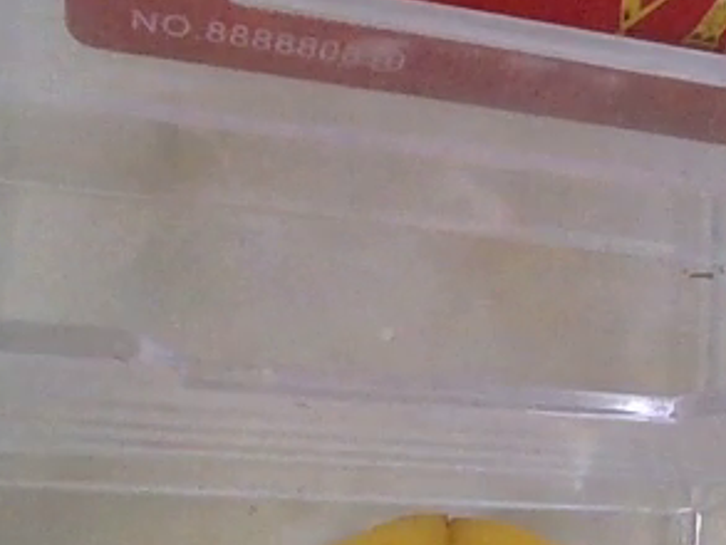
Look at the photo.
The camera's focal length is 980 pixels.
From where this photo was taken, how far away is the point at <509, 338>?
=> Around 13.8 cm.
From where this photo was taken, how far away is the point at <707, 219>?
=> Around 14.5 cm.
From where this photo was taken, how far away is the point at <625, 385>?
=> Around 14.1 cm.
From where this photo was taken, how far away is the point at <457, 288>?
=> Around 13.7 cm.
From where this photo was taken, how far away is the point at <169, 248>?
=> Around 13.0 cm.
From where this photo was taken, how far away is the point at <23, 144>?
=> Around 12.6 cm.
